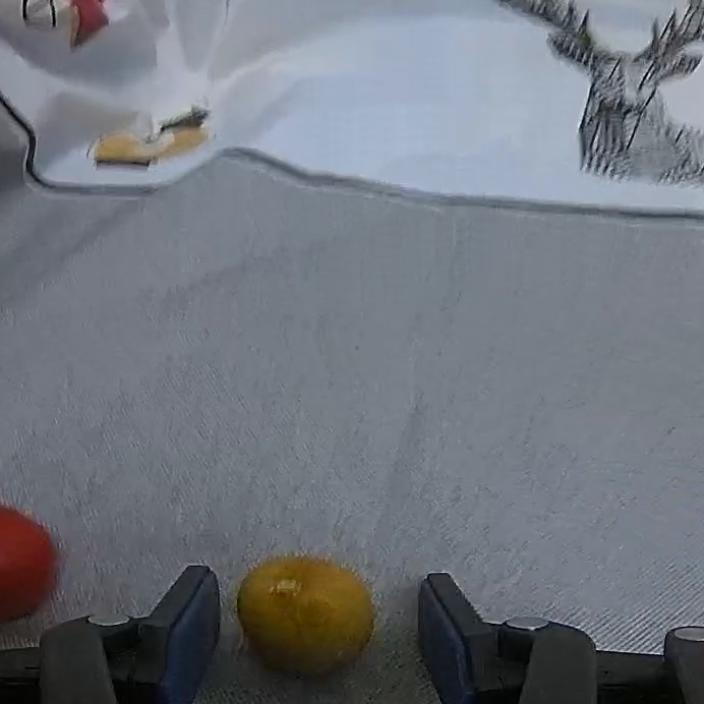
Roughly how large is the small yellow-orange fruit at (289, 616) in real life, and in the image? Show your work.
Actual size ≈ 2.9 cm
Opposite edges: (237, 616), (375, 616)
Size in pixels = 375 - 237 = 138 px
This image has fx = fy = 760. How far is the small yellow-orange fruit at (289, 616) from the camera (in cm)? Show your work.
Distance = focal length × actual size / size in pixels = 760 × 2.9 / 138 = 16.0 cm
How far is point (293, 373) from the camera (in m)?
0.228
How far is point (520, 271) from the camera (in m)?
0.251
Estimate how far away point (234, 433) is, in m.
0.214
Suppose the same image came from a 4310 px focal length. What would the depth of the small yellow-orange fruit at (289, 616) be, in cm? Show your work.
Distance = focal length × actual size / size in pixels = 4310 × 2.9 / 138 = 90.6 cm
